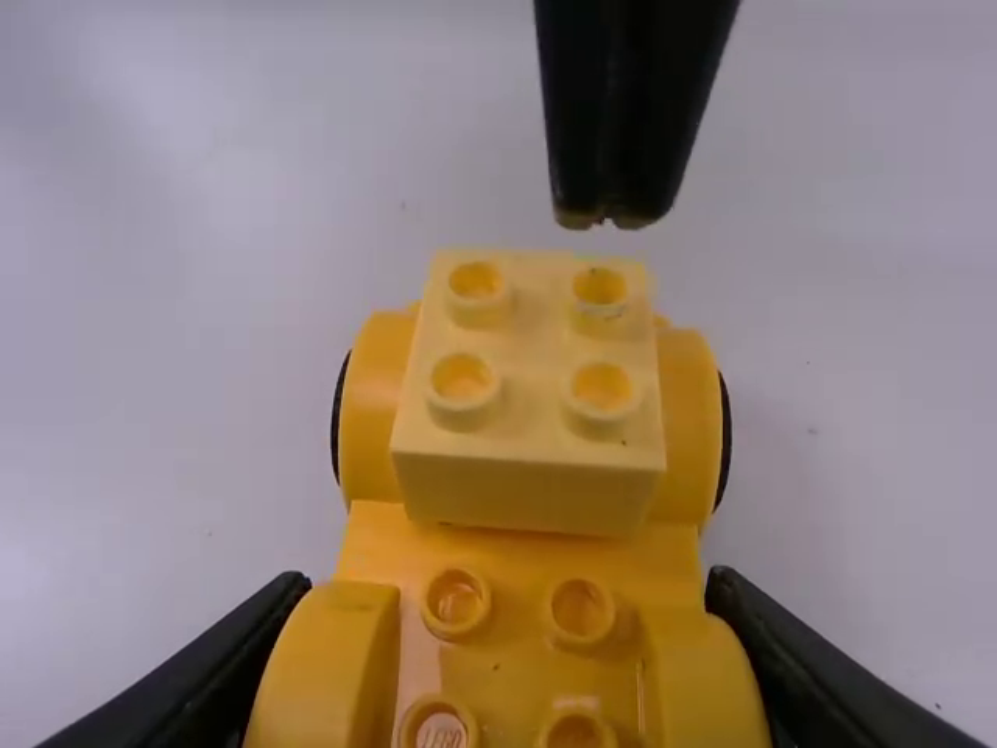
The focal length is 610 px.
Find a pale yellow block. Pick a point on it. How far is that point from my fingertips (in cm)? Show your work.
Where the fingertips would meet: pixel (504, 605), depth ≈ 9.5 cm
Pale yellow block: pixel (527, 483), depth ≈ 7.7 cm
Ahead = object depth − fingertip depth = 7.7 − 9.5 = -1.8 cm
Right of the fingertips ≈ 0.3 cm
Down from the fingertips ≈ -2.2 cm
Straight-line distance = √(ahead² + right² + down²) = √((-1.8)² + 0.3² + (-2.2)²) = 2.9 cm
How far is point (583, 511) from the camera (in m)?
0.081
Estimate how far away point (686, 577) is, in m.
0.085
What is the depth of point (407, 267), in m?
0.150
